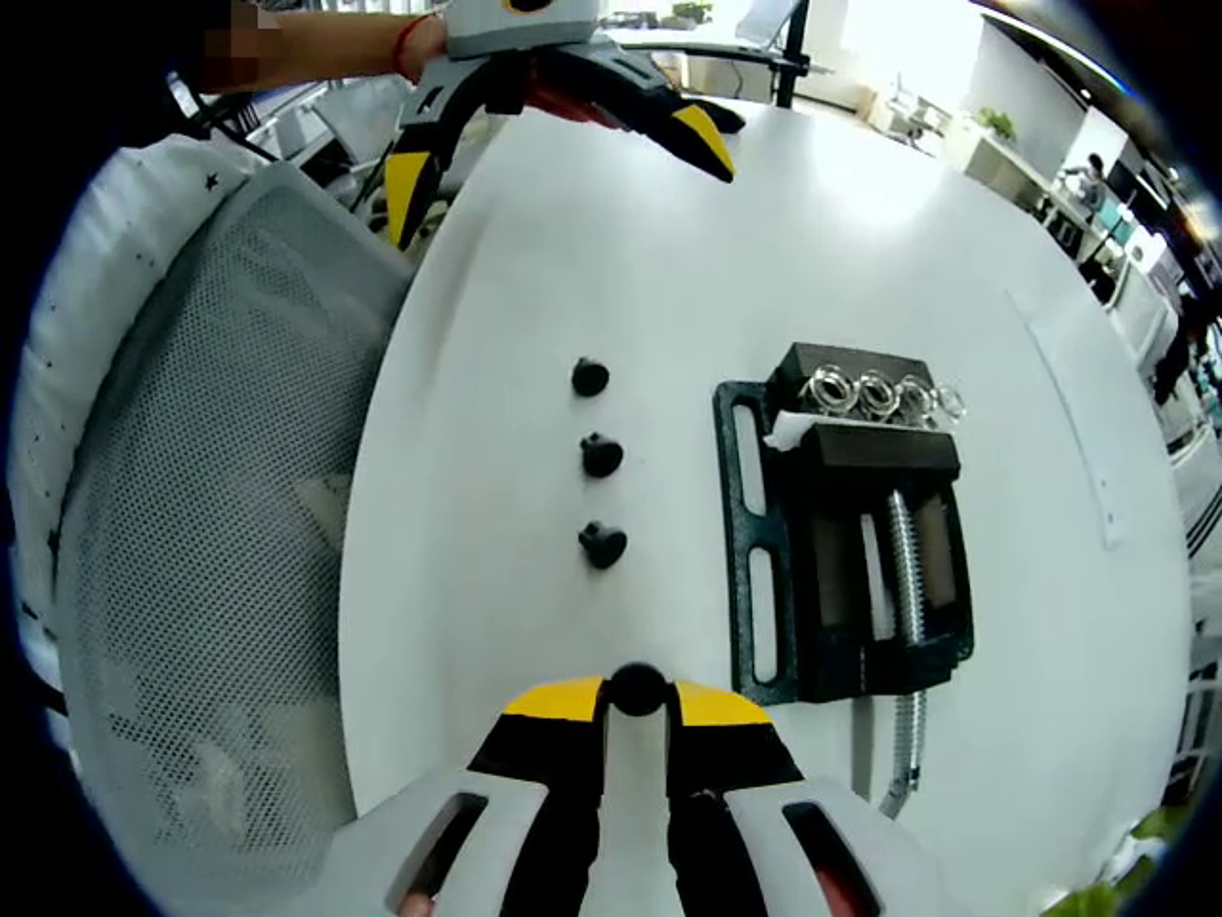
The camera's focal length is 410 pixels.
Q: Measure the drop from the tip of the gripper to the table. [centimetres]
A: 3.2 centimetres
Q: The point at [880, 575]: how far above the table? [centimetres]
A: 2.6 centimetres
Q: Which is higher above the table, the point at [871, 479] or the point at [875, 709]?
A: the point at [871, 479]
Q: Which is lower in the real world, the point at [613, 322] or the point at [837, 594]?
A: the point at [613, 322]
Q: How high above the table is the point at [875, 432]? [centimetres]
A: 4.5 centimetres
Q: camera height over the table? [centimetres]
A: 17.1 centimetres
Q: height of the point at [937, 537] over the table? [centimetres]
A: 2.7 centimetres
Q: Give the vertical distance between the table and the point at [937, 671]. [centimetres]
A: 4.5 centimetres
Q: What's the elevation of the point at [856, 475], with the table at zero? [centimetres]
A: 4.0 centimetres
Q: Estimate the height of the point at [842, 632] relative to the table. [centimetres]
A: 2.4 centimetres
